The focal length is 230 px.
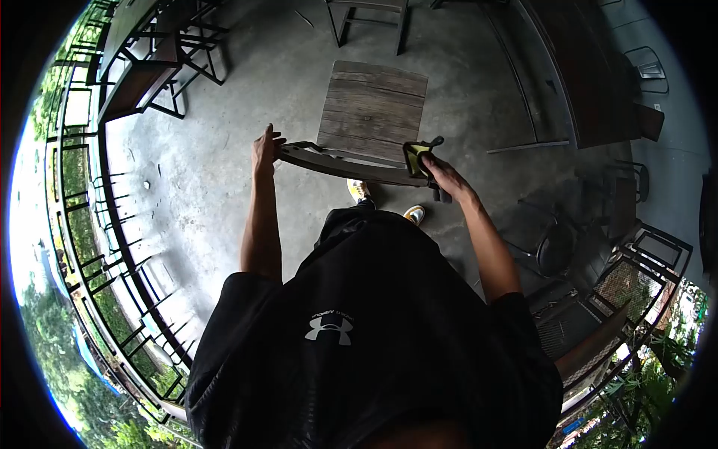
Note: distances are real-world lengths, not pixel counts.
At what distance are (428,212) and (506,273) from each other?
39.32 inches

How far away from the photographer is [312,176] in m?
1.33

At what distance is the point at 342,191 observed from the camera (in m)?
1.34

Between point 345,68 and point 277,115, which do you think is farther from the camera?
point 277,115

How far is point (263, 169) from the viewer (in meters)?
0.41

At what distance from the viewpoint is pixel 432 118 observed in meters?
1.20

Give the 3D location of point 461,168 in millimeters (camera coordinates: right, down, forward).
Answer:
(577, -341, 1261)

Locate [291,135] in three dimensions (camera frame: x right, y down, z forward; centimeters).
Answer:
(-44.3, -55.6, 128.7)

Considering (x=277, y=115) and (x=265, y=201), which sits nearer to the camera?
(x=265, y=201)

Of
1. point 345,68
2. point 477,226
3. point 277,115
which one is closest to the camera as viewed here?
point 477,226

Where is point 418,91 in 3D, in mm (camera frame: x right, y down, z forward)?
(215, -530, 783)

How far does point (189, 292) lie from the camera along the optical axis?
165.3 centimetres

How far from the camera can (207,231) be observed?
57.76 inches

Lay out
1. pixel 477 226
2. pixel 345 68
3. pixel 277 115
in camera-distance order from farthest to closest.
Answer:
pixel 277 115, pixel 345 68, pixel 477 226

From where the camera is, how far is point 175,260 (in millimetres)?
1579

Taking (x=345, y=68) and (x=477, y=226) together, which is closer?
(x=477, y=226)

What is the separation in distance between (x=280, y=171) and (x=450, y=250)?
1.19 metres

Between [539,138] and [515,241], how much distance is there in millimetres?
701

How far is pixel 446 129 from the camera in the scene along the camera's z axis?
1.20 m

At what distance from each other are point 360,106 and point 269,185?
580 mm

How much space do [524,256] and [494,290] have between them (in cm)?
91.5

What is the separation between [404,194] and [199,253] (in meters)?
1.66

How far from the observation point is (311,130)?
1294 mm
